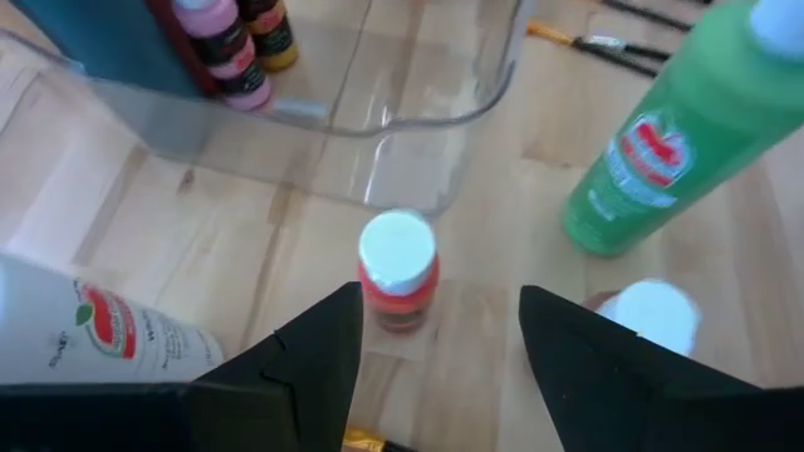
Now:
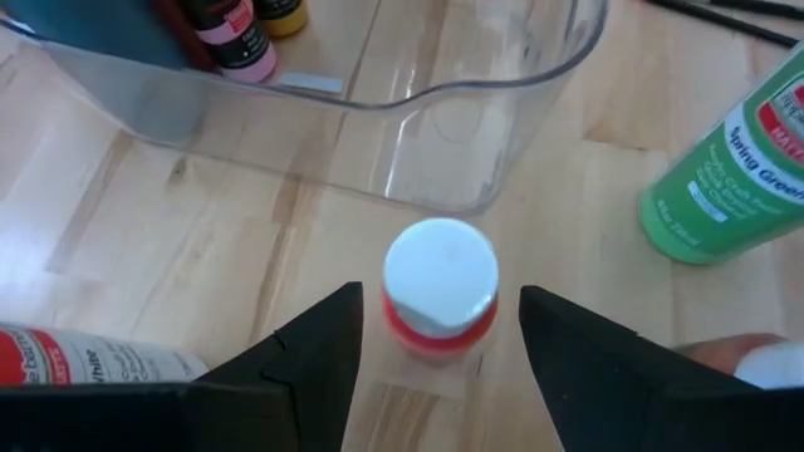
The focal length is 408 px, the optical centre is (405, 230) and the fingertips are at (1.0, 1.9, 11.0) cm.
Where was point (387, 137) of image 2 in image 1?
[362, 158]
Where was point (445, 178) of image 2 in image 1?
[411, 189]
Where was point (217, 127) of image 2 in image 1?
[220, 146]
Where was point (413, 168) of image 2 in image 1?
[386, 181]
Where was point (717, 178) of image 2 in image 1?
[605, 187]
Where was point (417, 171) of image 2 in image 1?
[389, 183]
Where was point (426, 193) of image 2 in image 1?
[396, 201]
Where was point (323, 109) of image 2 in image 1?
[309, 134]
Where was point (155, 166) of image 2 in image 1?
[166, 176]
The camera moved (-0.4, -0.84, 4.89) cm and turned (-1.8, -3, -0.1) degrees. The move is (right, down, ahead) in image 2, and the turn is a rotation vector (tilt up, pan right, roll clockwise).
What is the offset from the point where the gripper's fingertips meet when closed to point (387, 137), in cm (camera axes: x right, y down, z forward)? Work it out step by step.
Same point in image 1: (362, 158)
Lens distortion: small
With the camera's turn undone = (362, 158) rotated by (1.8, 3, 0.1) degrees = (383, 145)
Shift in y = 145 - 137 = 8 px, too small to triangulate
Depth by eye ~ 14.9 cm
Right of the camera = (x - centre x) * depth / focal length = (387 - 405) * 14.9 / 408 = -0.7 cm
Down from the camera = (y - centre y) * depth / focal length = (137 - 230) * 14.9 / 408 = -3.4 cm
From the fingertips = (right, down, depth) - fingertips = (-0.7, -3.4, 14.9) - (1.0, 1.9, 11.0) = (-1.7, -5.3, 3.9) cm
Is that point where the fingertips would close? no
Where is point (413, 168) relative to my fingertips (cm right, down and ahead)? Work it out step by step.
Same point in image 1: (386, 181)
Lens distortion: small
With the camera's turn undone = (386, 181) rotated by (1.8, 3, 0.1) degrees = (407, 168)
Shift in x = 407 - 413 = -6 px, too small to triangulate
Depth by eye ~ 17.8 cm
Right of the camera = (x - centre x) * depth / focal length = (413 - 405) * 17.8 / 408 = 0.3 cm
Down from the camera = (y - centre y) * depth / focal length = (168 - 230) * 17.8 / 408 = -2.7 cm
From the fingertips = (right, down, depth) - fingertips = (0.3, -2.7, 17.8) - (1.0, 1.9, 11.0) = (-0.7, -4.6, 6.8) cm
Is that point where the fingertips would close? no
